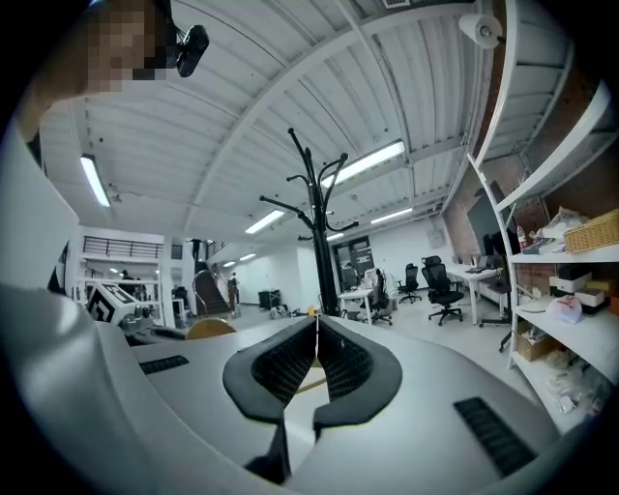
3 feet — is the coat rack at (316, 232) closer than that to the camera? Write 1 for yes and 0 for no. 1
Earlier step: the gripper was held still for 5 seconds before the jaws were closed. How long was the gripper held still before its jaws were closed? The gripper was held still for 5 seconds.
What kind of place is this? A workshop-like office
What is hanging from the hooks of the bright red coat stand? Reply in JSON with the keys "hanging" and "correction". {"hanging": null, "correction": "The coat stand is black, not bright red, and its hooks look empty."}
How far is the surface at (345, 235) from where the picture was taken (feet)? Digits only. 16.4
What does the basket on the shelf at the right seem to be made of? Woven wicker
